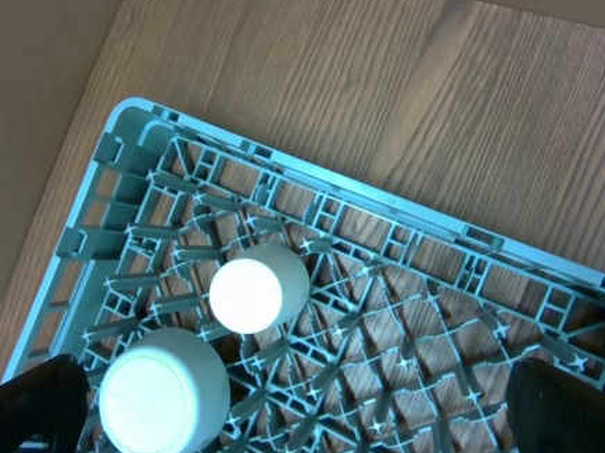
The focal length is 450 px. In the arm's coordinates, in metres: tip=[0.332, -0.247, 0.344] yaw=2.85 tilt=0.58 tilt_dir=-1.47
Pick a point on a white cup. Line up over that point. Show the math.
White cup: at (165, 381)
Going straight down, the gripper lands at: (385, 287)
Error right in the image ≈ -0.180 m
Error up in the image ≈ -0.079 m
Image right, in the arm's axes = (cos(yaw), sin(yaw)) = (cos(2.85), sin(2.85)) = (-0.958, 0.287)
Image up, in the arm's axes = (-sin(yaw), cos(yaw)) = (-0.287, -0.958)
Move = error right * image right + error up * image up = -0.180 * (-0.958, 0.287) + (-0.079) * (-0.287, -0.958) = (0.195, 0.024) m
Target = tip + move = (0.332, -0.247) + (0.195, 0.024) = (0.527, -0.223) m
Distance to move = sqrt(0.195^2 + 0.024^2) = 0.196 m
Lined up before moving (within 0.02 m)? 0.196 >= 0.02, so no
